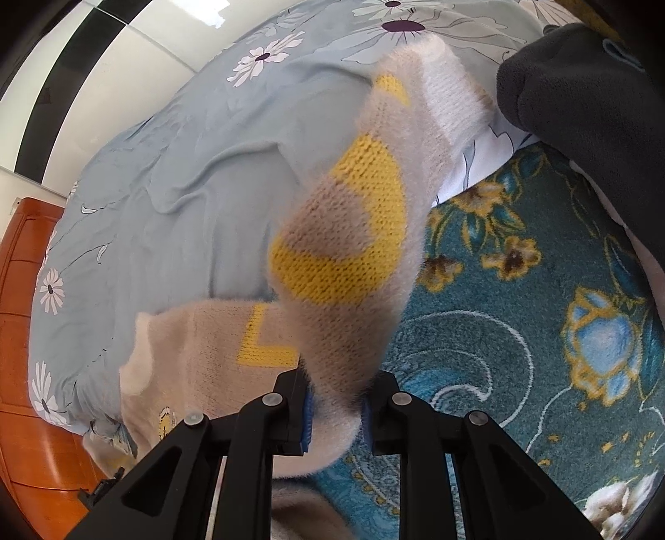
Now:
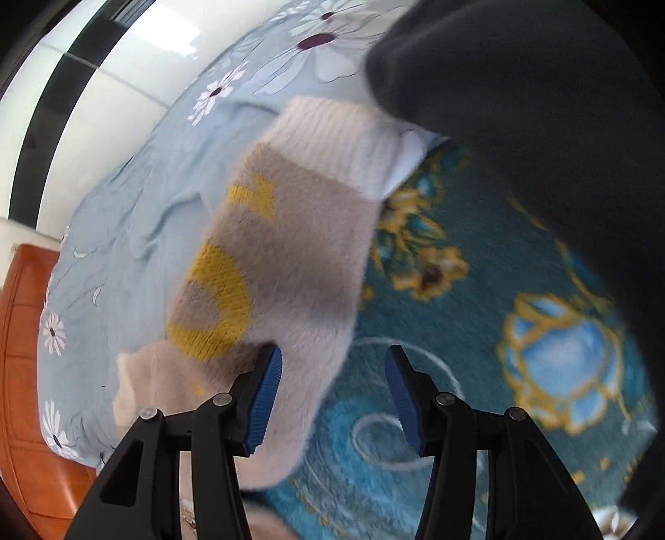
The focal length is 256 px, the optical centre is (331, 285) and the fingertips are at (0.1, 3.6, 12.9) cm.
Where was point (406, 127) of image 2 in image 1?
[504, 128]
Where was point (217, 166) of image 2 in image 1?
[296, 120]
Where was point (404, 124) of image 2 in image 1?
[503, 125]
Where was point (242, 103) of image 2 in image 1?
[326, 66]
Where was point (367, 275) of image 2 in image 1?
[457, 251]
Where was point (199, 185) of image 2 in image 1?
[274, 135]
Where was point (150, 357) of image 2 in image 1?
[186, 318]
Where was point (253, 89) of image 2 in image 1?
[338, 56]
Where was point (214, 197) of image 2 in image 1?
[296, 149]
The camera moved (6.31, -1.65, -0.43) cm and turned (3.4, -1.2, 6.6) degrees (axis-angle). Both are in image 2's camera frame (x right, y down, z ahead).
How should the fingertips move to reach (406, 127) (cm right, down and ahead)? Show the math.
Match in image 1: (504, 128)
Lens distortion: too large to triangulate
Depth ≈ 13.5 cm
Right of the camera ≈ 4.8 cm
Down from the camera ≈ -10.0 cm
Offset = (right, down, depth) - fingertips = (4.8, -10.0, 13.5) - (0.1, 3.6, 12.9) = (4.7, -13.6, 0.6) cm
Between the fingers? no
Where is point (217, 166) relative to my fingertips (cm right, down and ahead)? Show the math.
Match in image 1: (296, 120)
Lens distortion: too large to triangulate
Depth ≈ 20.1 cm
Right of the camera ≈ -10.5 cm
Down from the camera ≈ -11.0 cm
Offset = (right, down, depth) - fingertips = (-10.5, -11.0, 20.1) - (0.1, 3.6, 12.9) = (-10.6, -14.6, 7.2) cm
Between the fingers? no
